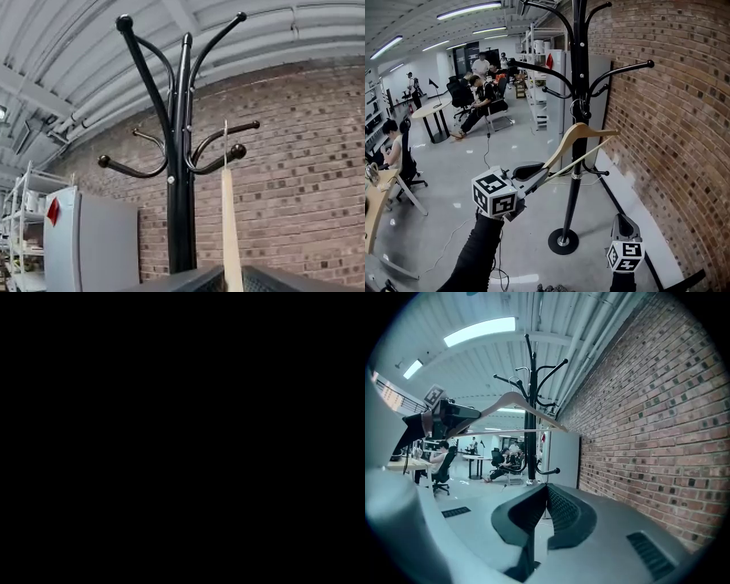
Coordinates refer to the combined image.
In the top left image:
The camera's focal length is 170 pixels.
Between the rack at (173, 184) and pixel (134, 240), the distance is 119.2 cm.
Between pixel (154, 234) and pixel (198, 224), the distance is 40.9 cm.
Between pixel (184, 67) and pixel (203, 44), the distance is 107.7 cm.
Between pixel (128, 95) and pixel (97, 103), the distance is 39.7 cm.
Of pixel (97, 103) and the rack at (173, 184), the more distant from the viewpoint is pixel (97, 103).
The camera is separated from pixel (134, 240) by 120.7 cm.
